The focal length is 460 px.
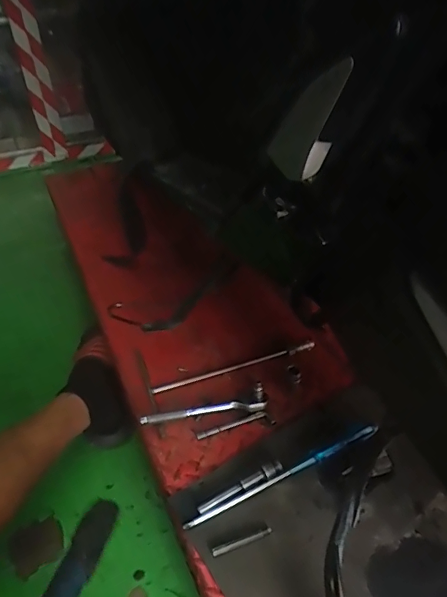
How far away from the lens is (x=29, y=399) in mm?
1034

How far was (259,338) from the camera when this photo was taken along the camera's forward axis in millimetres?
856

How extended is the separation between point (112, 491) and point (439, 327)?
2.125ft

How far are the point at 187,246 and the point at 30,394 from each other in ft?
1.593

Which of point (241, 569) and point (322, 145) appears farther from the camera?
point (241, 569)

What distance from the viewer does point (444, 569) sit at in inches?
20.75

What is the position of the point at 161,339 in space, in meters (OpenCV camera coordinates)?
(-0.108, 0.071, 0.808)

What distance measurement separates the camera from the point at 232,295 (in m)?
0.798

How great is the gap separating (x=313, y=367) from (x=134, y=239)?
576 mm

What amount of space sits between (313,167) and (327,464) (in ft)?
1.443

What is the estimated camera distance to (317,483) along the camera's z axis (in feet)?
2.002

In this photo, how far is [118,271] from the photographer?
103.3cm

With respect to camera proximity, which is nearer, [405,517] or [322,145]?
[322,145]

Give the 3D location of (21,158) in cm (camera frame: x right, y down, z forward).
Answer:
(-88.9, -61.5, 204.0)

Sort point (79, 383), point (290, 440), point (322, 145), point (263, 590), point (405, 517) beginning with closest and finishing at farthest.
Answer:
1. point (322, 145)
2. point (263, 590)
3. point (405, 517)
4. point (290, 440)
5. point (79, 383)

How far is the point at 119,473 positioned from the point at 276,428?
308 millimetres

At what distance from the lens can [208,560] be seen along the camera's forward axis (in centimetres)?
54.6

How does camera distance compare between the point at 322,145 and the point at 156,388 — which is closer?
the point at 322,145

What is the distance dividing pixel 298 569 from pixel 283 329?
1.343 feet

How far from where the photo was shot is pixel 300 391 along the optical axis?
0.747 m

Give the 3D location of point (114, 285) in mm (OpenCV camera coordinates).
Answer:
(-236, -28, 1008)

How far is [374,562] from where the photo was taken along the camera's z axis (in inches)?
20.97

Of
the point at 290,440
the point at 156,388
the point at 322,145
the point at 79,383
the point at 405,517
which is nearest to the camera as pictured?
the point at 322,145
